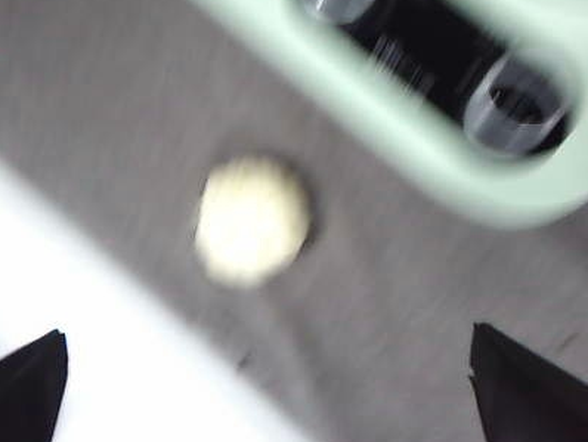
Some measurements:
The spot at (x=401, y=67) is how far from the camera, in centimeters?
27.1 centimeters
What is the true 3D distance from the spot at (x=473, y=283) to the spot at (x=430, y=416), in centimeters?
6.9 centimeters
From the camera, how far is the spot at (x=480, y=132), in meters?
0.266 meters
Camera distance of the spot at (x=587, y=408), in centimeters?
9.2 centimeters
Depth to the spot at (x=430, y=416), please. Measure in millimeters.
338 millimeters
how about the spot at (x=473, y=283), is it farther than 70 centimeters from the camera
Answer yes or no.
no
